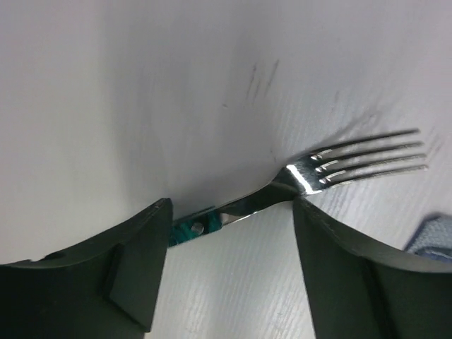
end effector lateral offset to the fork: right: 0.04 metres
